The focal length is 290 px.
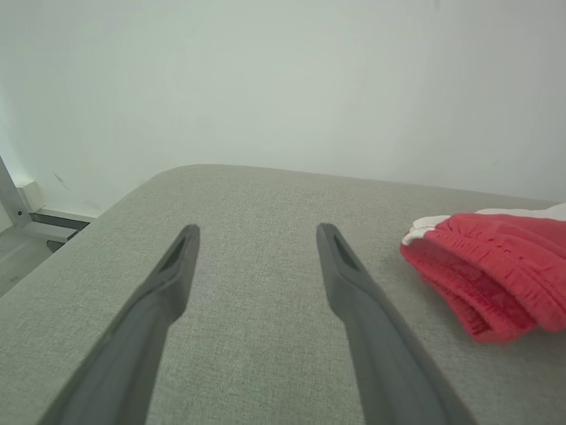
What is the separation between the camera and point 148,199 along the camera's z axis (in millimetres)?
383

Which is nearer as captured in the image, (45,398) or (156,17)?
(45,398)

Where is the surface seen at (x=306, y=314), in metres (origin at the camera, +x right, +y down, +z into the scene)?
(0.019, 0.079, 0.221)

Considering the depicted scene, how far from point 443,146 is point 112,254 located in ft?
1.943

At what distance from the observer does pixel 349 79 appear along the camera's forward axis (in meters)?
0.549

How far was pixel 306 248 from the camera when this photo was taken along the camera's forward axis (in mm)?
285

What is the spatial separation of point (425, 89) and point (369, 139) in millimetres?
122

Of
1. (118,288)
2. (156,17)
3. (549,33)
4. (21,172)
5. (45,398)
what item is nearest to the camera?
(45,398)

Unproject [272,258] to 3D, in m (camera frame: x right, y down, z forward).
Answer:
(-0.010, 0.043, 0.272)

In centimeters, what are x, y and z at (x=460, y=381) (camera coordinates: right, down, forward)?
(11.4, 10.8, 18.6)

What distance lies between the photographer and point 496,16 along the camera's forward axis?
473 mm

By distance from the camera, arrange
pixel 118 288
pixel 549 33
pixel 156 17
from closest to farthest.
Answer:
pixel 118 288 → pixel 549 33 → pixel 156 17

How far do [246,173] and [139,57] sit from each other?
1.240 ft

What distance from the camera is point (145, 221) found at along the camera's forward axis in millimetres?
330

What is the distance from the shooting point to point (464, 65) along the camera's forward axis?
513mm

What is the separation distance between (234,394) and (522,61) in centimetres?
64.2

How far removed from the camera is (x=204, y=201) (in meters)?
0.366

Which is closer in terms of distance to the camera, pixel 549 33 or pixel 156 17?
pixel 549 33

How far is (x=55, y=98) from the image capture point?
65.1 centimetres

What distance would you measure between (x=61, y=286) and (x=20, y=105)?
0.728 metres

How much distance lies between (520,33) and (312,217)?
18.54 inches

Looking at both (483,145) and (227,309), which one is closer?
(227,309)

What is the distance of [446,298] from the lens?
22.1cm
